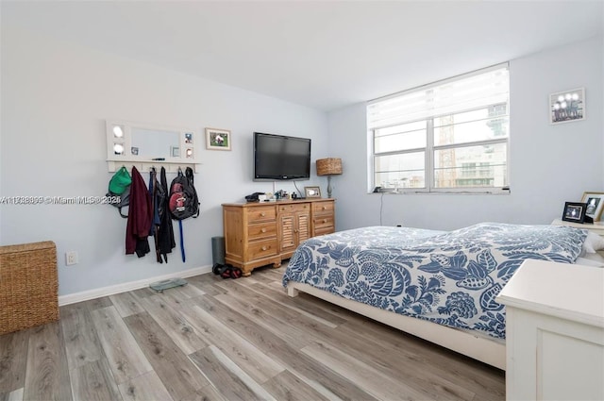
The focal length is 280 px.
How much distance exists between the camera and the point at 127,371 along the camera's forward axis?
1.59 m

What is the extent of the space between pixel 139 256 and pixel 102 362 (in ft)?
4.40

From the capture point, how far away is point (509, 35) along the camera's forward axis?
2.52m

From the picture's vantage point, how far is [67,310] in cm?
242

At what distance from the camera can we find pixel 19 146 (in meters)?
2.35

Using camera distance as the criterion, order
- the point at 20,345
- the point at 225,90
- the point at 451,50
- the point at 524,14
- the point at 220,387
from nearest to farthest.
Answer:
the point at 220,387
the point at 20,345
the point at 524,14
the point at 451,50
the point at 225,90

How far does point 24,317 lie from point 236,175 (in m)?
2.41

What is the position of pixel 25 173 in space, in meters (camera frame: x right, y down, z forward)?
(-2.36, -0.23, 2.38)

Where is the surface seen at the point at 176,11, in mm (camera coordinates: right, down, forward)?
(-967, -1449, 2139)

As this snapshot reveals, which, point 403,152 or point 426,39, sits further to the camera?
point 403,152

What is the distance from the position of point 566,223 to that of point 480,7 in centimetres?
195

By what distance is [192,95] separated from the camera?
333 centimetres

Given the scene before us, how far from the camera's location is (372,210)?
14.3ft

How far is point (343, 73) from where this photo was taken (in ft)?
10.9

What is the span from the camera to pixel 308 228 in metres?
4.00

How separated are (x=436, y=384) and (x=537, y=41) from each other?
3.13 metres

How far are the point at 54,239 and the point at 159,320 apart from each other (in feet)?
4.25

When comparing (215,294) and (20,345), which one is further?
(215,294)

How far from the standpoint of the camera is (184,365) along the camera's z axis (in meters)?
1.63

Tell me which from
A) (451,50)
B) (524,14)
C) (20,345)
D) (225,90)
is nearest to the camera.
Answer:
(20,345)

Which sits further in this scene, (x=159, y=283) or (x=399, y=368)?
(x=159, y=283)

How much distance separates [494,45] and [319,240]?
2.53 meters

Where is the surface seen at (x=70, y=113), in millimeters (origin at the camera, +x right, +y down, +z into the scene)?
(-2140, -802, 2572)
